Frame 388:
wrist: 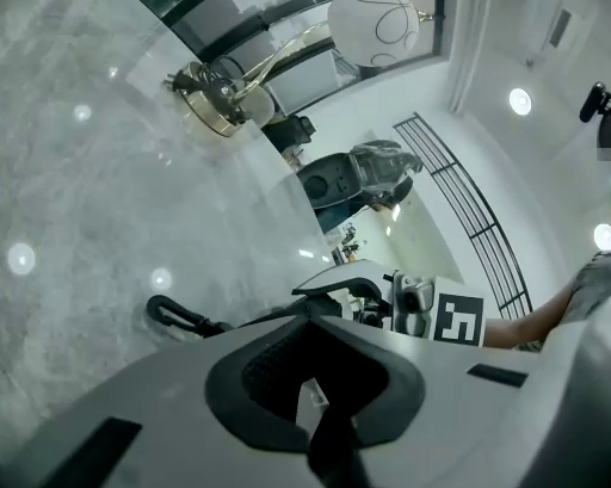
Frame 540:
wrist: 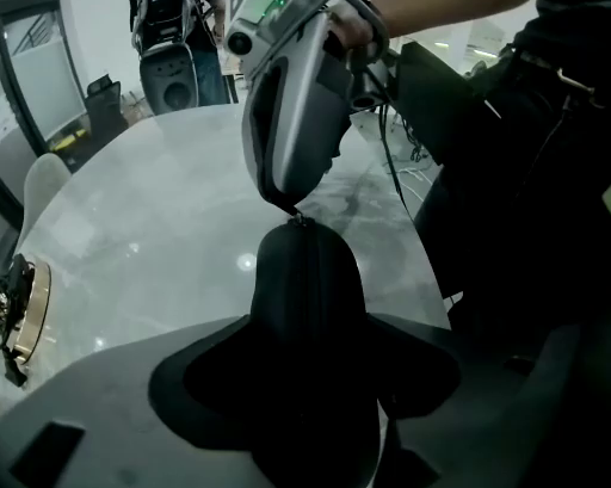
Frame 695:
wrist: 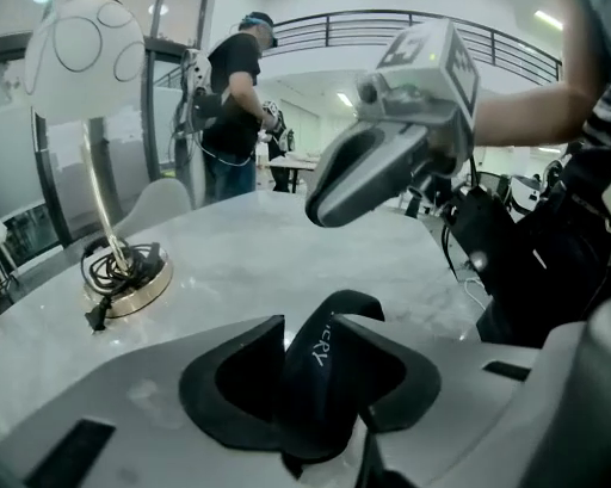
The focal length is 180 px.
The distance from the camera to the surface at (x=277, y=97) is 3.362 m.
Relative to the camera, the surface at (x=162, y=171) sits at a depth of 2.313 m.
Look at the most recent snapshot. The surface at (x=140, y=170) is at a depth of 1.993 m.
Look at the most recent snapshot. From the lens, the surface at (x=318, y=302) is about 0.230 m away.
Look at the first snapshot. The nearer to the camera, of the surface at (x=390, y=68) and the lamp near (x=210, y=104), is the lamp near (x=210, y=104).
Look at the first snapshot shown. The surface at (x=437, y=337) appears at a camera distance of 0.142 m.
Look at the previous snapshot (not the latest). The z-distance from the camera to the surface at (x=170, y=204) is 0.178 m.
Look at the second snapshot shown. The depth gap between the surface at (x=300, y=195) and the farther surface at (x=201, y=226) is 0.078 m.
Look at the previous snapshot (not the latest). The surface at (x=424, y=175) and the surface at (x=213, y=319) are 2.112 m apart.
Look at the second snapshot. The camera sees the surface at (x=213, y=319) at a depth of 0.121 m.
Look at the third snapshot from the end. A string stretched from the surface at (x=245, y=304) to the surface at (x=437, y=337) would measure 0.187 m.
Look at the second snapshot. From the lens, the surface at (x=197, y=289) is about 0.132 m away.
